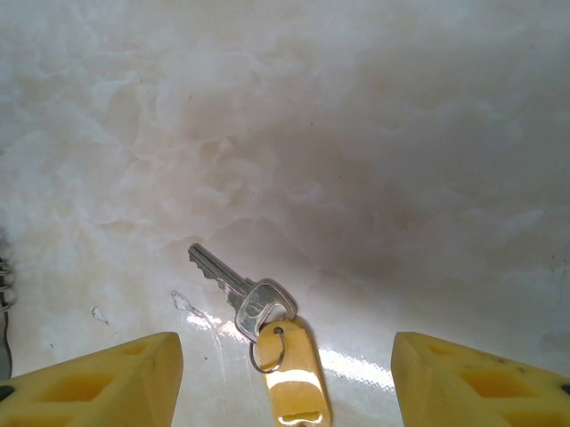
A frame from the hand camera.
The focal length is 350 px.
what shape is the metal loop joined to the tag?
it's a thin round ring.

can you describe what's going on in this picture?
a silver key on a ring with a yellow tag is lying on a shiny, marbled beige surface. two yellow gripper fingers poke in from the bottom corners, and part of a dark object with some metal bits shows at the left edge.

how far away is the key at x=239, y=286 from the yellow tag at x=296, y=378
No need to be exact.
0.04 m

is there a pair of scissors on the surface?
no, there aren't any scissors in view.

Depth reading at point x=88, y=16? No need to be exact.
0.16 m

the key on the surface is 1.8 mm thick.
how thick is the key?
1.8 mm

